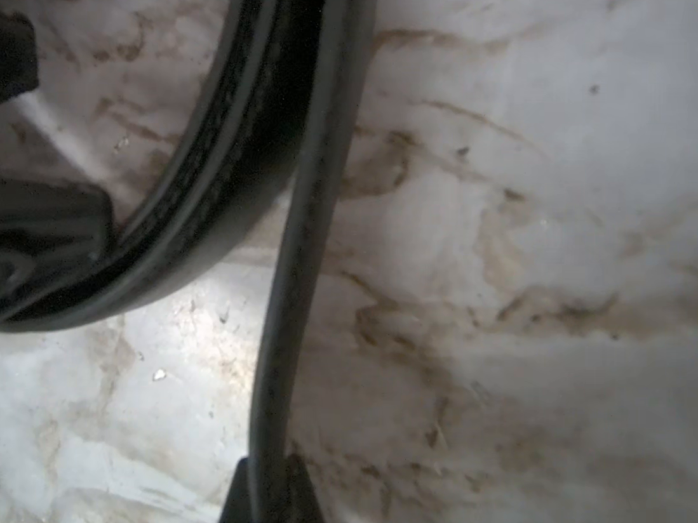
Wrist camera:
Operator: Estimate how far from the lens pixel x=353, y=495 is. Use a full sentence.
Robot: Pixel x=353, y=495 appears at a camera distance of 10.2 cm.
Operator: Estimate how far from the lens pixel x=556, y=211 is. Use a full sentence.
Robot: Pixel x=556, y=211 appears at a camera distance of 8.6 cm.
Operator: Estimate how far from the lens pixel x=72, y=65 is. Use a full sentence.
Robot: Pixel x=72, y=65 appears at a camera distance of 10.5 cm.
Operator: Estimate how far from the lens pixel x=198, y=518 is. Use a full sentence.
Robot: Pixel x=198, y=518 appears at a camera distance of 11.3 cm.
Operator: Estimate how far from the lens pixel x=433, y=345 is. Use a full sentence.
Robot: Pixel x=433, y=345 appears at a camera distance of 9.4 cm.
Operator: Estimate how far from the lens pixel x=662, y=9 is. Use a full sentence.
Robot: Pixel x=662, y=9 appears at a camera distance of 7.9 cm.
